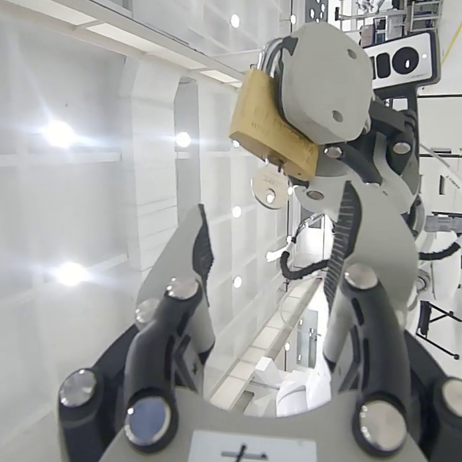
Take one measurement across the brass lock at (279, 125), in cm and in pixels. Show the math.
True size: about 4.4 cm
Edges: (237, 99), (318, 150)
Apparent size = sqrt((318 - 237)^2 + (150 - 99)^2) = 96 px
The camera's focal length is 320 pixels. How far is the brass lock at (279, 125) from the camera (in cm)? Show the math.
Distance = focal length * true size / apparent size = 320 * 4.4 / 96 = 14.7 cm
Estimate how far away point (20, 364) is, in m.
2.524
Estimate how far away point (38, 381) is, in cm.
265.6
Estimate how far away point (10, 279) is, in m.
2.411
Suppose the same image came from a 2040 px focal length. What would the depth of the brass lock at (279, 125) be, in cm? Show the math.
Distance = focal length * true size / apparent size = 2040 * 4.4 / 96 = 93.5 cm
